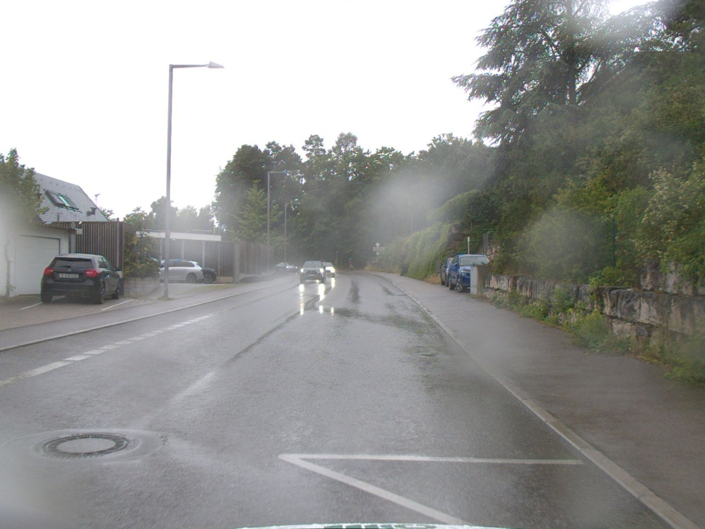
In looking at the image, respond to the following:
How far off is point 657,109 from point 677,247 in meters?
12.2

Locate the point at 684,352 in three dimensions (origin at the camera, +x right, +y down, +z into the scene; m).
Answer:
(4.45, 1.13, 9.61)

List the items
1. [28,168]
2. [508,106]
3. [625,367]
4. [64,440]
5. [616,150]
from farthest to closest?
[508,106]
[28,168]
[616,150]
[625,367]
[64,440]

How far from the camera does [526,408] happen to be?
7769mm

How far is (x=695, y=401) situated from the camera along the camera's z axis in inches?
302

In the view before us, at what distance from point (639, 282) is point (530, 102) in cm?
1458

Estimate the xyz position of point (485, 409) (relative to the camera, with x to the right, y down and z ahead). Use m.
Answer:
(1.46, 1.51, 7.82)

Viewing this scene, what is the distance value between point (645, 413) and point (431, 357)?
16.7ft

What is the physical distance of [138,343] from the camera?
12.9 m

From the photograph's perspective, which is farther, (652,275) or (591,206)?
(591,206)

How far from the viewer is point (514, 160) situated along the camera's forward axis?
27.8 meters

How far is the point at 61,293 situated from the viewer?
2115 cm

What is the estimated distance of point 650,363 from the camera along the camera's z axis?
10314 mm

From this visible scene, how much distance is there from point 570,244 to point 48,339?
436 inches

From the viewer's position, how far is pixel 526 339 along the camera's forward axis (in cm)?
1388

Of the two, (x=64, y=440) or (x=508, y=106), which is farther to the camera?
(x=508, y=106)

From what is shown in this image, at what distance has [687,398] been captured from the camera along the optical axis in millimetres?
7883

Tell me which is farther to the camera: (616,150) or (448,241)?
(448,241)

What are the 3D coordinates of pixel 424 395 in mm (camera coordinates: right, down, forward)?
(848, 1469, 8394)

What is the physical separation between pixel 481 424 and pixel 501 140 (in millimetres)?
21232

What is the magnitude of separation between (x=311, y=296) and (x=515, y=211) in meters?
26.8

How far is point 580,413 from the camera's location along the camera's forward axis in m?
7.27

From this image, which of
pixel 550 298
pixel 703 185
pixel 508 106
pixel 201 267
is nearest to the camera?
pixel 703 185
